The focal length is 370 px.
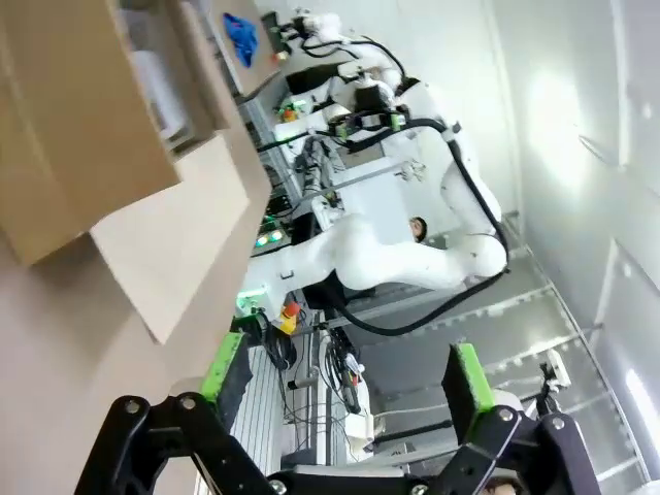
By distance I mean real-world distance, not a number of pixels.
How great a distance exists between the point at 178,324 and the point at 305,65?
268.1 cm

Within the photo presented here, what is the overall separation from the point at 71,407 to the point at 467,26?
132.76 inches

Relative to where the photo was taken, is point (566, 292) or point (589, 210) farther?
point (566, 292)

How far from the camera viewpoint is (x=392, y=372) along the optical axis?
292.7 cm

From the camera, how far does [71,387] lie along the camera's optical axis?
0.286 meters

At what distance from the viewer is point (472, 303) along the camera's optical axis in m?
3.149

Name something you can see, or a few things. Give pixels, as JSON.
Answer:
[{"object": "box", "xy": [84, 155]}]

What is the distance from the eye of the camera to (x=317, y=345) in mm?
1215

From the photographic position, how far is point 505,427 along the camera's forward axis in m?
0.085

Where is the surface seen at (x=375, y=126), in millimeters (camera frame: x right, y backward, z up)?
(92, -716, 253)

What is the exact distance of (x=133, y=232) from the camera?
0.999 feet

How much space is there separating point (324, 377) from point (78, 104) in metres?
1.072

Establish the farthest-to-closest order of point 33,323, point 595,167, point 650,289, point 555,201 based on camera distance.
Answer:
point 555,201, point 595,167, point 650,289, point 33,323

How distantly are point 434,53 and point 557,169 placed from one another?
1.375 meters

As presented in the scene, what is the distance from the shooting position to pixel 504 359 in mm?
2623

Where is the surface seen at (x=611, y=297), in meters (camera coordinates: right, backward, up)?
(2.018, -2.139, -0.320)

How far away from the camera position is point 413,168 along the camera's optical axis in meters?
2.844

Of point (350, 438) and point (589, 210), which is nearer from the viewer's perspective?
point (350, 438)
